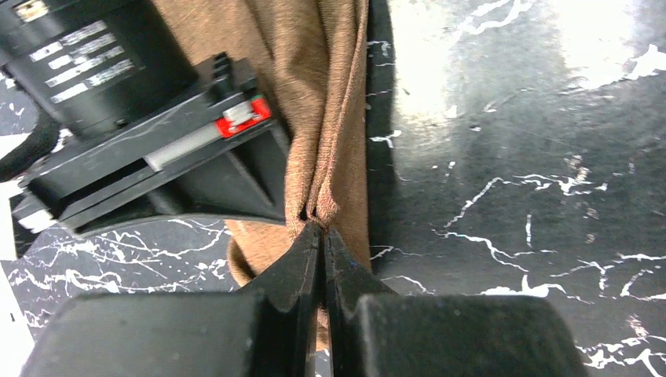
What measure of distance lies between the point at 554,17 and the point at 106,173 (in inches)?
7.34

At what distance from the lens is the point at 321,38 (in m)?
0.170

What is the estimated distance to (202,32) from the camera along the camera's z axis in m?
0.202

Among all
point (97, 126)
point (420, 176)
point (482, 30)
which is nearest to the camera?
point (97, 126)

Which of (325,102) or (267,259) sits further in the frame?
(267,259)

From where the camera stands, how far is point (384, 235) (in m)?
0.197

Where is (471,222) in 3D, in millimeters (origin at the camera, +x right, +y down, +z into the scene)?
(74, 16, 173)

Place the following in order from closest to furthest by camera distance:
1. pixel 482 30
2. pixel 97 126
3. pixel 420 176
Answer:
pixel 97 126, pixel 482 30, pixel 420 176

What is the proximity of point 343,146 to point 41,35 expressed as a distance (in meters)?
0.114

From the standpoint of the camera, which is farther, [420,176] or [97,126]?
[420,176]

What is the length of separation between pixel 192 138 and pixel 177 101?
14 millimetres

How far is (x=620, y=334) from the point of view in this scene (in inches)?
6.16

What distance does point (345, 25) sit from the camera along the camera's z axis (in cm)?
16.5

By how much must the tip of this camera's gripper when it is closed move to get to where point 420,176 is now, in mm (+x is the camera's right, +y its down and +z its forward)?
(52, -26, 29)

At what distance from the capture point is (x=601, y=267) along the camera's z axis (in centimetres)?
15.3

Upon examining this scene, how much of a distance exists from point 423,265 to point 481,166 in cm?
6.4

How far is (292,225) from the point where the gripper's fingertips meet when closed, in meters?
0.013

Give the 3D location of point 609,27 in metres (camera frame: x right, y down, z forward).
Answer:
(0.110, -0.064, 0.131)

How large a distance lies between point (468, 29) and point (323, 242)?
0.381ft

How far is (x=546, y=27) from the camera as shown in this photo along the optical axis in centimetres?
14.0

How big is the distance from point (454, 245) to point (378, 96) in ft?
0.289

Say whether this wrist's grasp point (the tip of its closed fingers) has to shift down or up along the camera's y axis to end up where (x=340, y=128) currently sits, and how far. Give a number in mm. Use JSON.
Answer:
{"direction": "up", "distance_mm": 46}

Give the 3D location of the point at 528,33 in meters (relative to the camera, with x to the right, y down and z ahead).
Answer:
(0.086, -0.067, 0.143)

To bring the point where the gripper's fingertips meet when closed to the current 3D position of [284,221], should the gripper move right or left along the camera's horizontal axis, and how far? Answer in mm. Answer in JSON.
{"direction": "left", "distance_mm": 20}

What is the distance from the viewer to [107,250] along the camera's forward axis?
1.089ft

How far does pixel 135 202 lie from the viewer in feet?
0.491

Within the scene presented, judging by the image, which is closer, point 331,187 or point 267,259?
point 331,187
